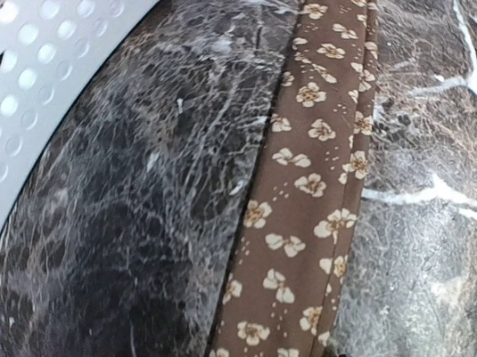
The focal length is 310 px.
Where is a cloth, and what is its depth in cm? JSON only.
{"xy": [277, 311], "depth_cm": 9.7}
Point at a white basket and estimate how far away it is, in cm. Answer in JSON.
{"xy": [35, 51], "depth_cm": 10.1}
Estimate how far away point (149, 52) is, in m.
0.145
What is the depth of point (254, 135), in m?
0.123
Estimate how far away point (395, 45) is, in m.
0.124
